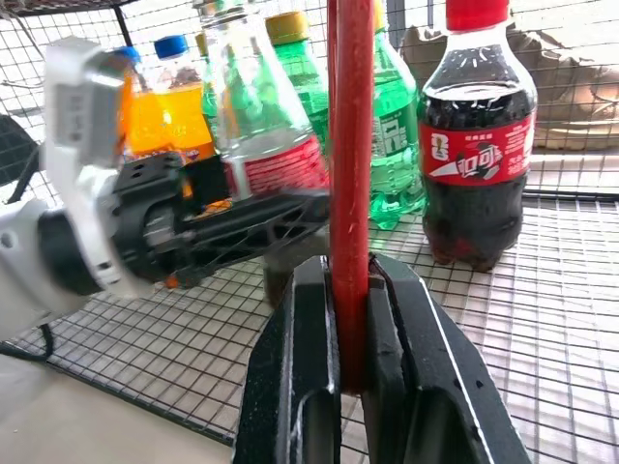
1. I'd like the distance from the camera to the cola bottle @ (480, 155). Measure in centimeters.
20.4
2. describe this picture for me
a black gripper holds a long red object up close, with another robot arm on the left and several soda bottles on a wire mesh surface behind.
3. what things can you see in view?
there's a black gripper, a red stick-like object, another robot arm, orange, green and cola drink bottles, and a wire mesh rack.
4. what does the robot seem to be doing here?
it looks like the robot is handling drink bottles while holding a red stick-like object in its gripper.
